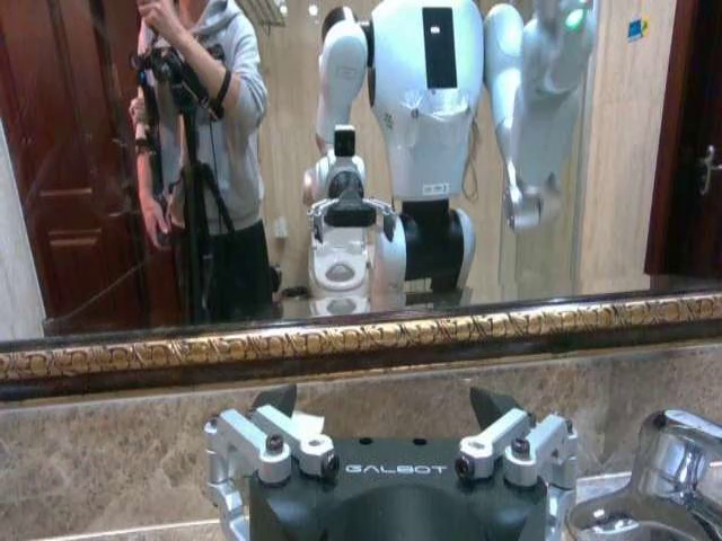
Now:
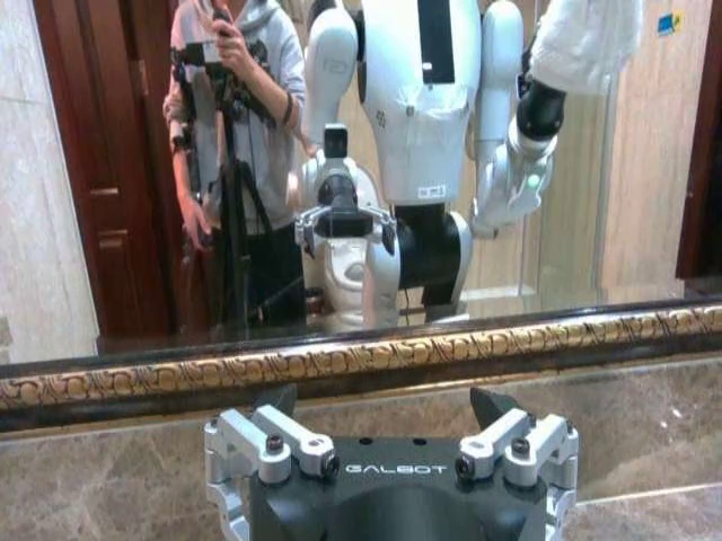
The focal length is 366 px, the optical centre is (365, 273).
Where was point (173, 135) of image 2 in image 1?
[137, 137]
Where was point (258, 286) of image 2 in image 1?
[222, 285]
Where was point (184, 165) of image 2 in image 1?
[147, 166]
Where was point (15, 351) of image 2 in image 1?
out of view
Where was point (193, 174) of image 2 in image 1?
[155, 175]
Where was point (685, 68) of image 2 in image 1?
[652, 73]
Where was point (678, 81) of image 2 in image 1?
[646, 86]
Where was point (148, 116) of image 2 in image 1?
[116, 119]
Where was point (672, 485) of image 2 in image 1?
hidden
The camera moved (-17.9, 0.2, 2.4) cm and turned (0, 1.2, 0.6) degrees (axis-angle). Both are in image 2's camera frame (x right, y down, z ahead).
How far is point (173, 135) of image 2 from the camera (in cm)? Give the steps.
In image 1: (137, 137)
Lens distortion: small, but non-square pixels can throw off triangulation
Depth by eye ≈ 120.0 cm
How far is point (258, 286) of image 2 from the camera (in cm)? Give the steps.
In image 1: (222, 285)
Lens distortion: small
Without the rotation = (222, 285) rotated by (0, -1.2, -0.6) degrees = (213, 287)
Shift in x = 213 - 258 = -45 px
Pixels from centre = 213 - 365 = -152 px
Depth = (focal length · move right - pixels from centre · move ahead) / shift = (366 · (-17.9) - (-152) · 2.4) / (-45) = (-6551.4 - (-364.8)) / (-45) = -6186.6 / (-45) = 137.5 cm
